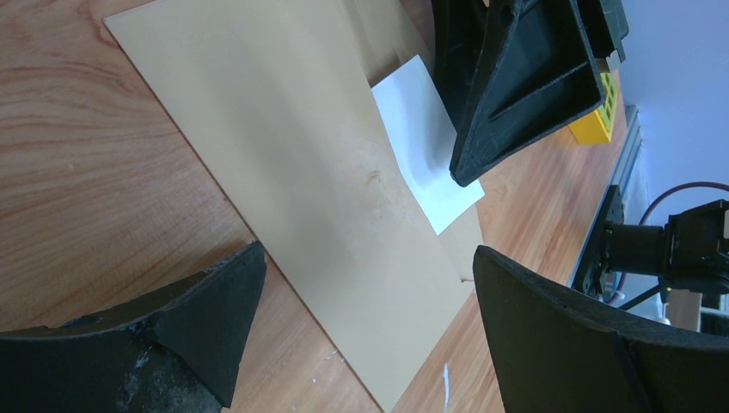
What is the depth value of the surface at x=503, y=147? I need it in m. Answer in a sentence. -> The scene depth at the surface at x=503, y=147 is 0.193 m.
how far away is the surface at x=515, y=80 from the camera in this shot
I need it in m. Answer in a sentence. -> Looking through the camera, the surface at x=515, y=80 is about 0.178 m away.
whats closer to the camera the surface at x=590, y=255 or the surface at x=410, y=182
Answer in a sentence. -> For the surface at x=590, y=255 versus the surface at x=410, y=182, closer to the camera is the surface at x=410, y=182.
please estimate depth for the surface at x=578, y=123
I need it in m. Answer in a sentence. -> The scene depth at the surface at x=578, y=123 is 0.391 m.
Find the distance between the surface at x=530, y=385 and the camera. I need it in m. Answer in a sentence. -> The distance from the camera to the surface at x=530, y=385 is 0.097 m.
How long would a straight line from the surface at x=410, y=182 to the surface at x=515, y=80 be? I need it in m. Answer in a sentence. -> The straight-line distance between the surface at x=410, y=182 and the surface at x=515, y=80 is 0.077 m.
